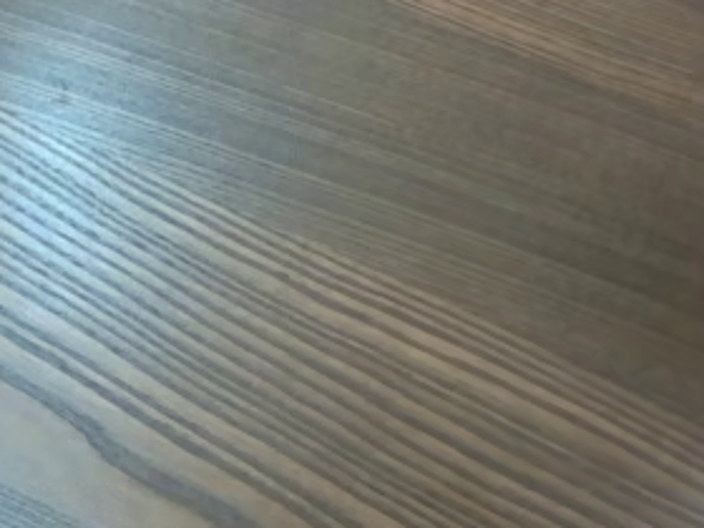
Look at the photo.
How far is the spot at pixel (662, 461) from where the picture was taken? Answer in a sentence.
The spot at pixel (662, 461) is at a depth of 35.4cm.
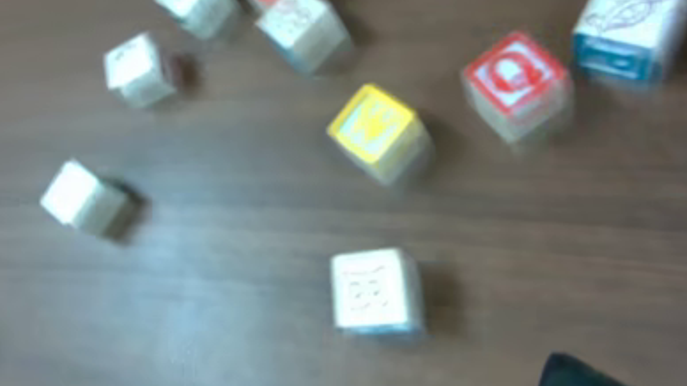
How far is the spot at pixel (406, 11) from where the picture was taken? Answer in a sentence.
The spot at pixel (406, 11) is at a depth of 31.1cm.
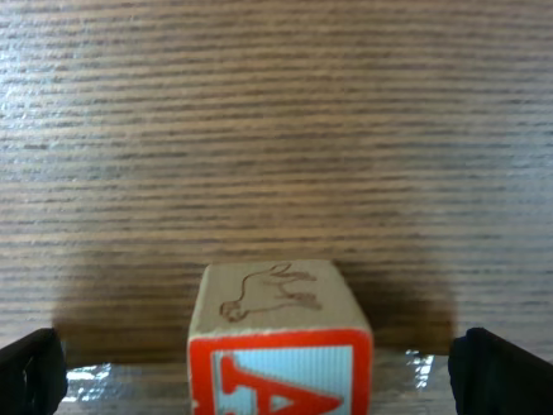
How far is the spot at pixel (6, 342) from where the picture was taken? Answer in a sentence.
The spot at pixel (6, 342) is at a depth of 9.6cm.
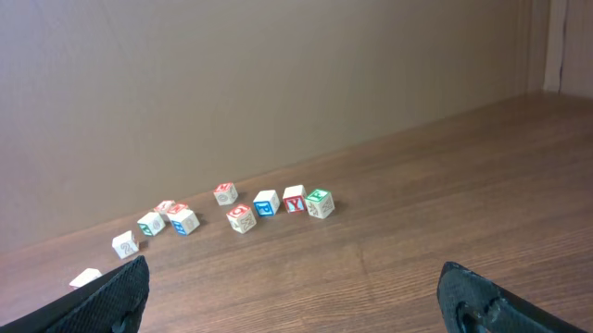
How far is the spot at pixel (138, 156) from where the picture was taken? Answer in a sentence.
The spot at pixel (138, 156) is at a depth of 60.3cm.
